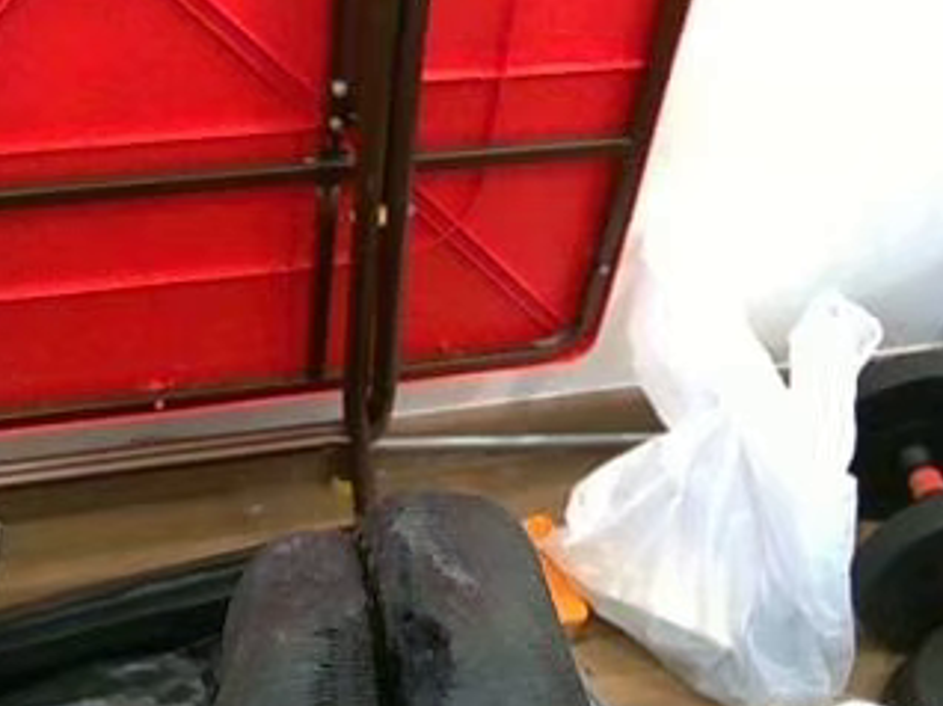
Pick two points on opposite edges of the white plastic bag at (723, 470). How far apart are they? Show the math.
Real size ≈ 31.6 cm
Edges: (686, 682), (748, 328)
Size in the image = sqrt((748 - 686)^2 + (682 - 328)^2) = 359 px
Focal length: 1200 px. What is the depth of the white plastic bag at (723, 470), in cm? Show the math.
Distance from the camera = focal length * real size / size in the image = 1200 * 31.6 / 359 = 105.6 cm
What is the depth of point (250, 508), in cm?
118.0
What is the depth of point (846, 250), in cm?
120.7
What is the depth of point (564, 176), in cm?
97.5
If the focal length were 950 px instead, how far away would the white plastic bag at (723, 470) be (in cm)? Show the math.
Distance from the camera = focal length * real size / size in the image = 950 * 31.6 / 359 = 83.6 cm
